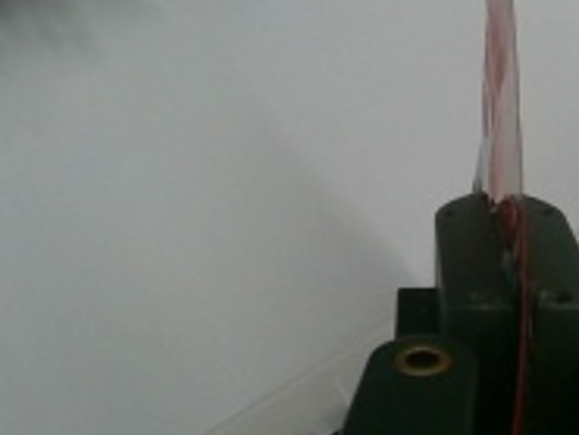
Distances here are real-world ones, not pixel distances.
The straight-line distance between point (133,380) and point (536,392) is 0.339 m.
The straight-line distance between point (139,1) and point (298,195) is 0.205 m.
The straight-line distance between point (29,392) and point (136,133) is 0.165 m.
